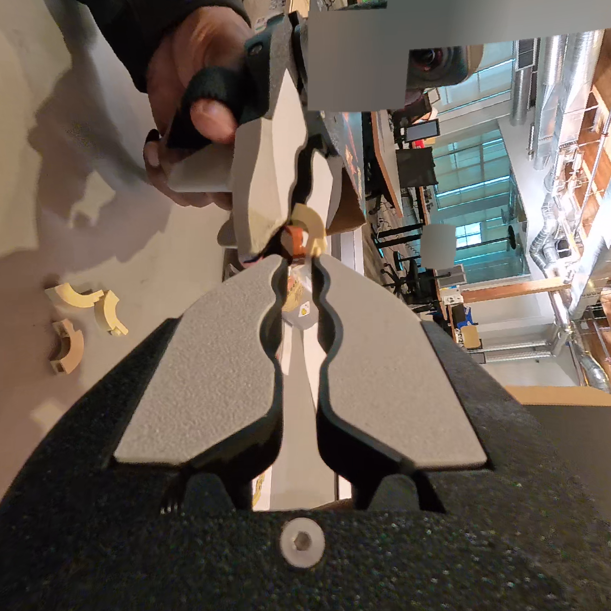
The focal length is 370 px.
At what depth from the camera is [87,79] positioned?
8.68 inches

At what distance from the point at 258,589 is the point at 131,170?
25.8 cm

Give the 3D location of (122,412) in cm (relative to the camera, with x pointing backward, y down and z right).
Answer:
(-7.2, 2.0, -3.5)

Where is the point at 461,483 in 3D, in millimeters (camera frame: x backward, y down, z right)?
(-63, 29, 25)

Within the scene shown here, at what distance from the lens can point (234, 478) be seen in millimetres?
72

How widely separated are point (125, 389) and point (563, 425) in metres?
0.632

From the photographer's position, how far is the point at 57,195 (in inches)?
7.59

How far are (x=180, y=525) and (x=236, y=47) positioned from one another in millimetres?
206

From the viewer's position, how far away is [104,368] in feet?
0.675

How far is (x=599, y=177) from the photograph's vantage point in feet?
15.970

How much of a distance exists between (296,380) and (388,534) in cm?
37.0

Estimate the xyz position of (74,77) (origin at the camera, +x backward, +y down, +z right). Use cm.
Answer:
(-21.1, -13.6, -13.8)

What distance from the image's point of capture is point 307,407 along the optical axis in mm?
435

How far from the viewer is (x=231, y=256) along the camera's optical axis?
337 millimetres

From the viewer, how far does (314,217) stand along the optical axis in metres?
0.149

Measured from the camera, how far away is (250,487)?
29.7 centimetres
